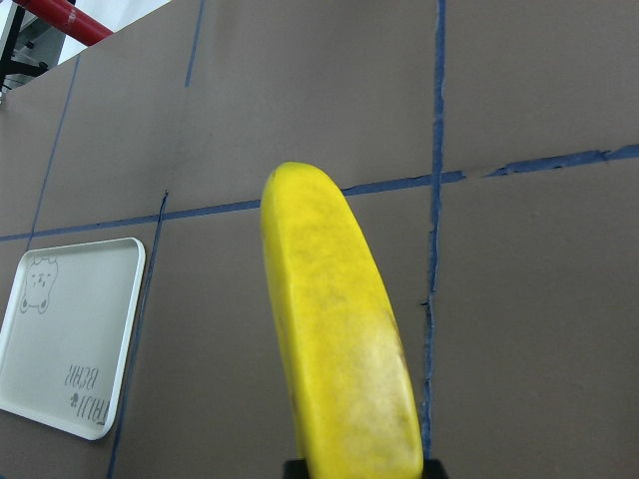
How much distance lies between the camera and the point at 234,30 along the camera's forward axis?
0.660 metres

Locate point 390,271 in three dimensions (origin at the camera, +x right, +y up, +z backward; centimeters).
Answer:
(6.3, -3.0, -41.3)

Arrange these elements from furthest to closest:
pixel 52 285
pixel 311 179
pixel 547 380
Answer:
pixel 52 285 > pixel 547 380 > pixel 311 179

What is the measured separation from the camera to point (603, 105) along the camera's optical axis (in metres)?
0.347

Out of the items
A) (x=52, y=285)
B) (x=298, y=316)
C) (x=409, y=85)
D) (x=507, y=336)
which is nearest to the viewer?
(x=298, y=316)

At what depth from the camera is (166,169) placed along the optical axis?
26.23 inches

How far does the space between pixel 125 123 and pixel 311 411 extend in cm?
76.3

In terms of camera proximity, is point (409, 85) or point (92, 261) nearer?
point (409, 85)

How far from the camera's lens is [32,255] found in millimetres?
837

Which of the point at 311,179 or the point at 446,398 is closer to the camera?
the point at 311,179

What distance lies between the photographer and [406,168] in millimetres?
432

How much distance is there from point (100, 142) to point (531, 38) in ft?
2.306

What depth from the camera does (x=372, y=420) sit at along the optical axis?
12.8 centimetres

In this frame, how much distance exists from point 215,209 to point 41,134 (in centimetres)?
63.6

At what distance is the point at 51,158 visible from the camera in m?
0.915

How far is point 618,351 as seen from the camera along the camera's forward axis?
0.991 feet

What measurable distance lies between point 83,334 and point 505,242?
598 millimetres

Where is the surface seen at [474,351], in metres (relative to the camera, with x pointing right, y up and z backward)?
(0.118, -0.087, -0.354)

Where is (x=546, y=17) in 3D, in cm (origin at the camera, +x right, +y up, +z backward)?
(19.3, 18.8, -39.2)

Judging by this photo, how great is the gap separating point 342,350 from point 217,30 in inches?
26.23

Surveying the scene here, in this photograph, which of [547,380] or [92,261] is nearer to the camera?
[547,380]

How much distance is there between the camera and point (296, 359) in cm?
13.6

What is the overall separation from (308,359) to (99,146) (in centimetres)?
79.8
